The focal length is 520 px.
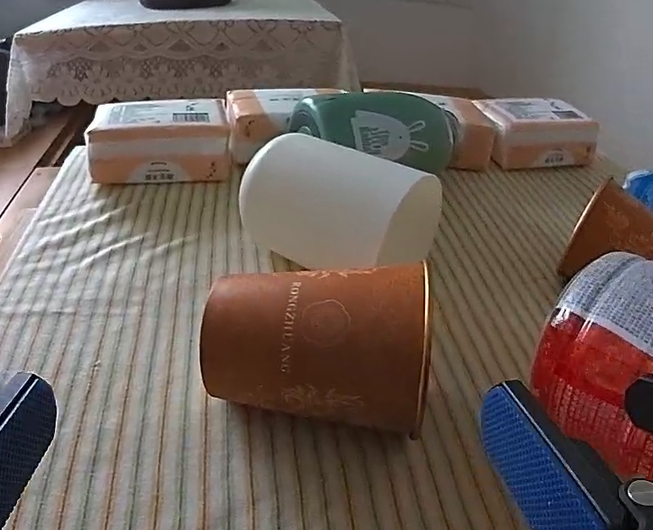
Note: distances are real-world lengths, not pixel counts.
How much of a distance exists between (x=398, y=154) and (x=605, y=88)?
1.143 m

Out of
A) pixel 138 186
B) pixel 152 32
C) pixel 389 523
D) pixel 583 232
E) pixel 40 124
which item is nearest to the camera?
pixel 389 523

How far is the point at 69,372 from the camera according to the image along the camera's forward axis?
0.221 metres

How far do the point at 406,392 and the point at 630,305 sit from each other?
0.288 ft

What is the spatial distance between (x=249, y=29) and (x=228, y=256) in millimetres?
815

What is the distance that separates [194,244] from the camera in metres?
0.320

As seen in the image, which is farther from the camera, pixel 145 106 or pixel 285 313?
pixel 145 106

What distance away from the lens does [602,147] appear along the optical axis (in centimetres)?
122.2

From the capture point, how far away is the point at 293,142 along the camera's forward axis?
286 mm

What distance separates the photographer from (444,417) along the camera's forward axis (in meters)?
0.226

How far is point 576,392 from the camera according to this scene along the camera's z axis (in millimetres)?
169

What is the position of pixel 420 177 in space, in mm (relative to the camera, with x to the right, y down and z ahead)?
(47, -43, 255)

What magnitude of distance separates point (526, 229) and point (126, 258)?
0.286m

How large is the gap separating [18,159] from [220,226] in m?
1.028

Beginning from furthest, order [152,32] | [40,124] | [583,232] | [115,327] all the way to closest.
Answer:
[40,124] > [152,32] > [583,232] > [115,327]

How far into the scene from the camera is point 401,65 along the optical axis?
5.808ft

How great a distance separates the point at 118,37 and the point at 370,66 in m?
1.037

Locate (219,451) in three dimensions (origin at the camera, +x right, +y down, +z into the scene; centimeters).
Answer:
(-4.2, 7.7, 20.0)

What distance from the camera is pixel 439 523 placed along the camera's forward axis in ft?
0.596

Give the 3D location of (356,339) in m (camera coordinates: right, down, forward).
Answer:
(0.011, 0.026, 0.180)

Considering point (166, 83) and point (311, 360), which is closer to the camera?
point (311, 360)

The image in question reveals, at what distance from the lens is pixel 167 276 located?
0.951 feet

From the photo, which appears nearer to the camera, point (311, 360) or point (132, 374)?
point (311, 360)
